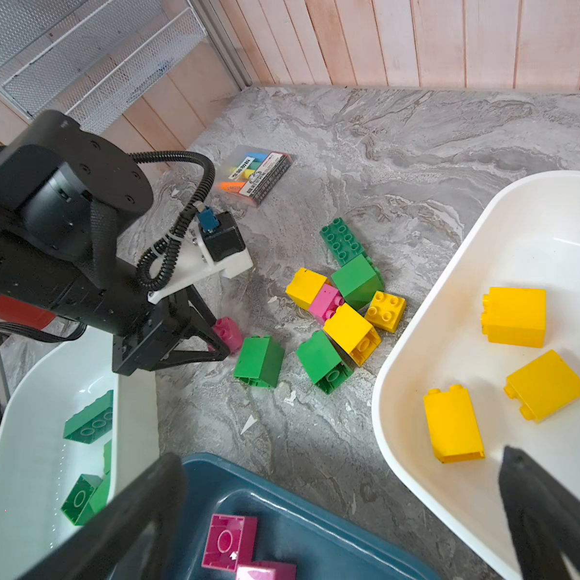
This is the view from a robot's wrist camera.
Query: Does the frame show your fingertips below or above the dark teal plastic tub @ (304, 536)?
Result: Above
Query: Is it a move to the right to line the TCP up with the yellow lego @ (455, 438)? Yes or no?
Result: Yes
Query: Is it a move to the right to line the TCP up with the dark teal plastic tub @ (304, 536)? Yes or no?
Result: No
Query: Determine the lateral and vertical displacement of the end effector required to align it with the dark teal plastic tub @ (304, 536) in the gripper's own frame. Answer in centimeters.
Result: 2.4 left, 18.9 down
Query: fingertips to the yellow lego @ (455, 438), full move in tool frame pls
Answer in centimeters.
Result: 8.0 right, 9.7 down, 8.7 forward
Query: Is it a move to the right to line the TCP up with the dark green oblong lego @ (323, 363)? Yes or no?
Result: No
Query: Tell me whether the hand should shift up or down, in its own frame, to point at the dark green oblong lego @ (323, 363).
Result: down
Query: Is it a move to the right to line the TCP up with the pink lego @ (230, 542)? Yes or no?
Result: No
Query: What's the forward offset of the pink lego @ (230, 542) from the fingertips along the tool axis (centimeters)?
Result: 7.7
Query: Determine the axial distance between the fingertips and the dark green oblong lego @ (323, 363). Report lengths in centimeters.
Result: 16.4
